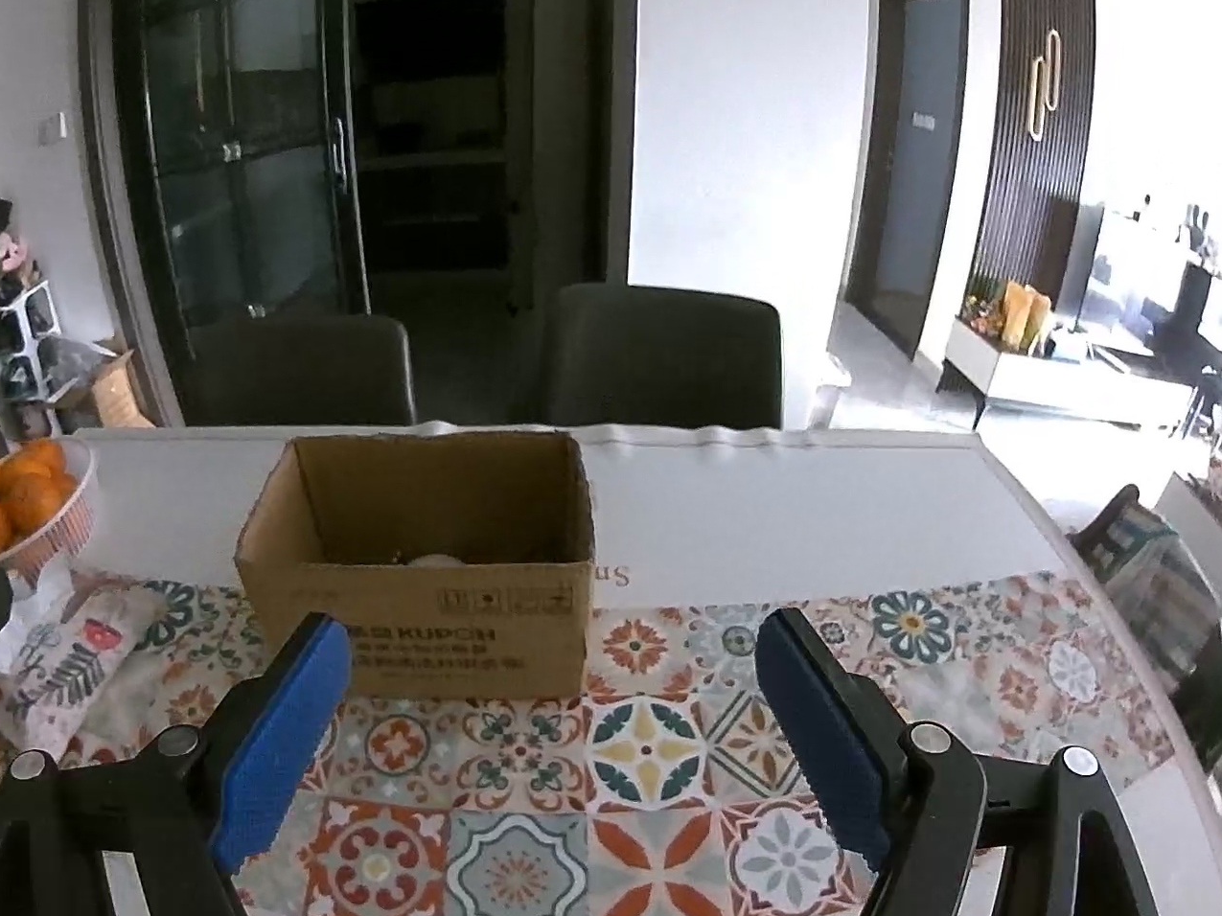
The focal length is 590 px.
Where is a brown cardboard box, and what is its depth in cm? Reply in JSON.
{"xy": [336, 527], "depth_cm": 50.2}
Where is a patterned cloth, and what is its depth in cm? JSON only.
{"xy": [650, 808], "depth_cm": 35.3}
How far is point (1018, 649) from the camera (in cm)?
42.8
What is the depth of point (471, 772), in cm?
37.7
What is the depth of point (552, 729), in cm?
40.8
